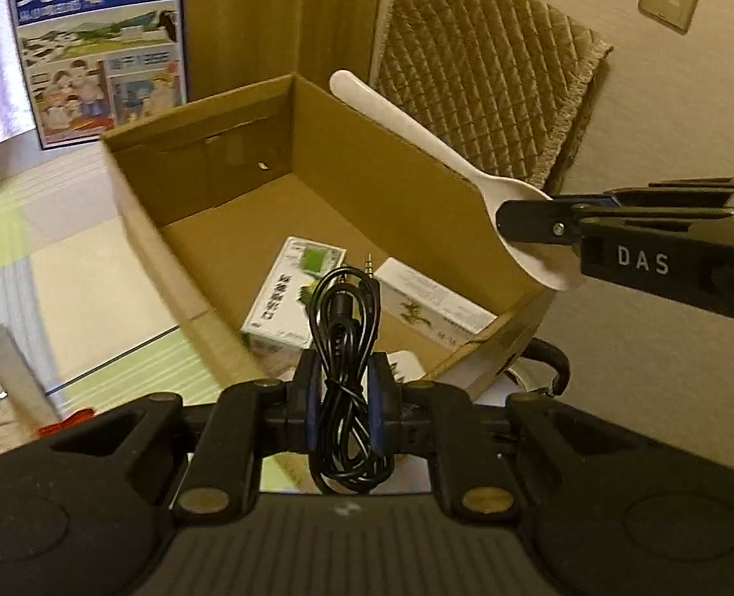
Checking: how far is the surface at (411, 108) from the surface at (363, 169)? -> That's roughly 47.5 centimeters.
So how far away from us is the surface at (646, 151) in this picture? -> Roughly 63.7 centimeters.
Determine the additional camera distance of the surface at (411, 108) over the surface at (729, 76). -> By about 37.4 centimeters.
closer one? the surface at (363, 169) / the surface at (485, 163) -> That's the surface at (363, 169).
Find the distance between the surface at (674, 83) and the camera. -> I'd estimate 54.8 centimeters.
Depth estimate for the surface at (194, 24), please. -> Roughly 63.9 centimeters.
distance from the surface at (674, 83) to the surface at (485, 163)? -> About 34.9 centimeters apart.
